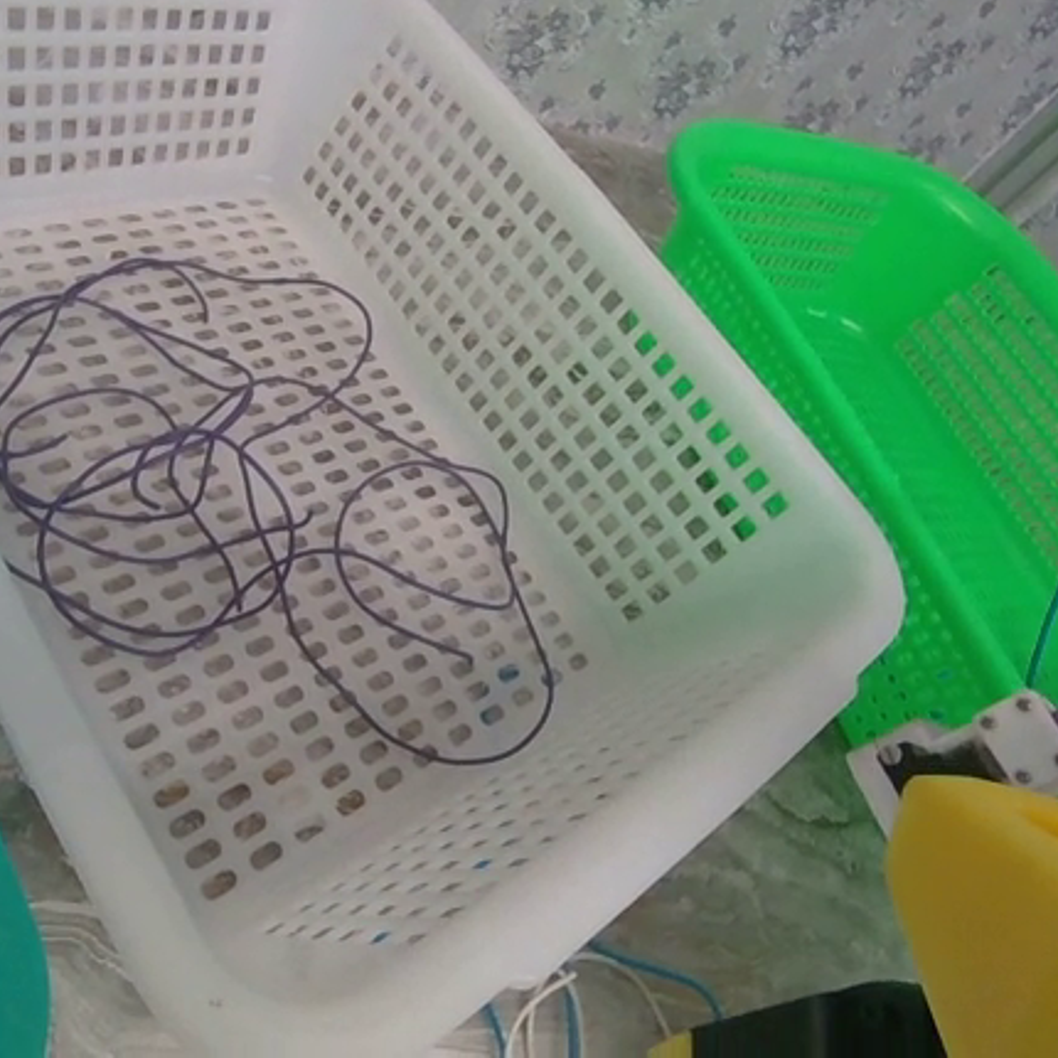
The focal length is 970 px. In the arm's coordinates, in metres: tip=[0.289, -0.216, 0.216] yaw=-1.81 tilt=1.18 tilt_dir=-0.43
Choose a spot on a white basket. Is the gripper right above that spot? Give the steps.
White basket: pixel (776, 522)
Where the gripper would land: (177, 1006)
Gap right in the picture ≈ 0.184 m
Gap up in the picture ≈ 0.162 m
Picture right, in the arm's axes = (cos(yaw), sin(yaw)) = (cos(-1.81), sin(-1.81)) = (-0.237, -0.972)
Picture up, in the arm's axes = (-sin(yaw), cos(yaw)) = (0.972, -0.237)
Move = gap right * picture right + gap up * picture up = 0.184 * (-0.237, -0.972) + 0.162 * (0.972, -0.237) = (0.114, -0.217) m
Target = tip + move = (0.289, -0.216) + (0.114, -0.217) = (0.403, -0.433) m
Length of the move = sqrt(0.114^2 + (-0.217)^2) = 0.245 m
Lined up (within 0.02 m)? 0.245 >= 0.02, so no
